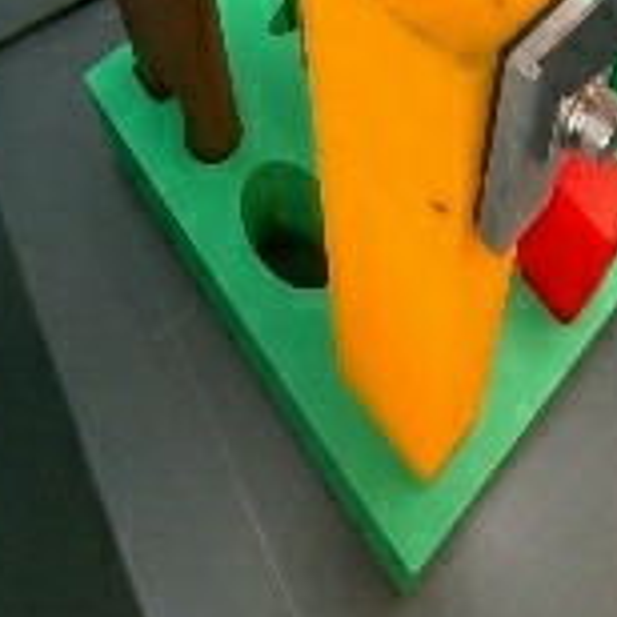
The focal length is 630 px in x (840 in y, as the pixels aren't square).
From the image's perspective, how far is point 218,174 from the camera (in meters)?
0.286

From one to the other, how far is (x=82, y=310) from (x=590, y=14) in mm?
279

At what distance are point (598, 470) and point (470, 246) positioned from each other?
18.8cm

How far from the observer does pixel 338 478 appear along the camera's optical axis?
0.840 feet

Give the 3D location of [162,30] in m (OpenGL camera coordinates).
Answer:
(-0.054, 0.079, -0.237)

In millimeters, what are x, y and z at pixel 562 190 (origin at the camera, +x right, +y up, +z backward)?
(91, 32, -215)

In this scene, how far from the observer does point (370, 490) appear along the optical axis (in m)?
0.236

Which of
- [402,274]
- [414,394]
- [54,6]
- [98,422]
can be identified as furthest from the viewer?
[54,6]

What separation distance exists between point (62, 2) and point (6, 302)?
0.159 meters

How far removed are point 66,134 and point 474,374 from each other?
26.4 centimetres

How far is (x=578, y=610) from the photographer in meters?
0.262

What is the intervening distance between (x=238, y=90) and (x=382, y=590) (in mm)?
183

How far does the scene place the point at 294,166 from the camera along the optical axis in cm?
28.7

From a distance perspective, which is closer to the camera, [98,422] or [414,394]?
[414,394]

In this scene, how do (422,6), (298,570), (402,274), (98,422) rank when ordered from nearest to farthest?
(422,6)
(402,274)
(298,570)
(98,422)

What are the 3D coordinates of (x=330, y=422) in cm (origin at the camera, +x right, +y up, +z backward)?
(0.9, -3.3, -24.5)

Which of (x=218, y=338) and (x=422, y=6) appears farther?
(x=218, y=338)

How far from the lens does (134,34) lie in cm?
28.0

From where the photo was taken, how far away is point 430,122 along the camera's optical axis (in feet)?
0.373

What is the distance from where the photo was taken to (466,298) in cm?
15.0

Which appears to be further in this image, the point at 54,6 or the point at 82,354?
the point at 54,6

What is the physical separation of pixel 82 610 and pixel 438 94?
20.5cm

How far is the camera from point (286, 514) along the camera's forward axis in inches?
11.18
